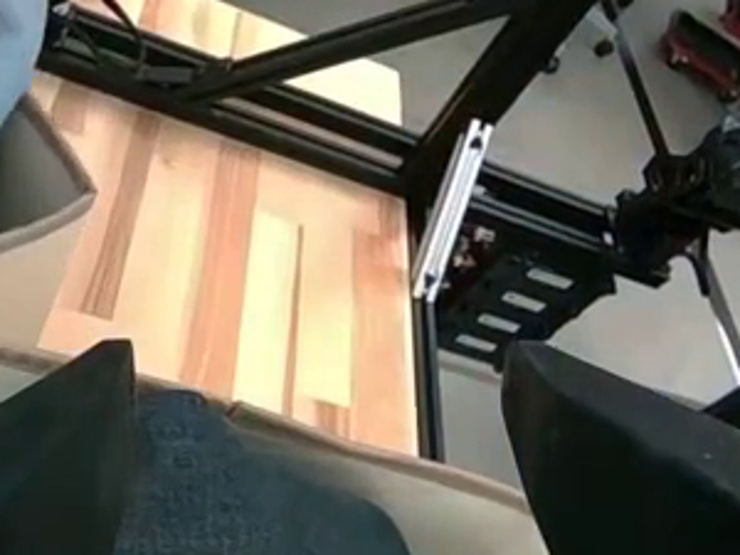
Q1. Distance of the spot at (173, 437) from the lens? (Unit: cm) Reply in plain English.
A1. The camera is 25.1 cm from the spot at (173, 437).

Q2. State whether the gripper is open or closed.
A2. The gripper is open.

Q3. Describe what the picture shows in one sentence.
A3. Two dark gripper fingers reach over blue denim and a beige, open container-like object, with a striped wooden tabletop, a black metal frame and a grey floor beyond.

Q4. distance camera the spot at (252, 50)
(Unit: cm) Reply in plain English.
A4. Depth: 71.1 cm.

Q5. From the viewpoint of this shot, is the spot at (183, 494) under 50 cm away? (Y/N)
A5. Y.

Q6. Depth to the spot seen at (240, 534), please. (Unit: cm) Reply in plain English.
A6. 24.9 cm.

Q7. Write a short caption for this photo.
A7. Gripper above denim beside a wooden tabletop

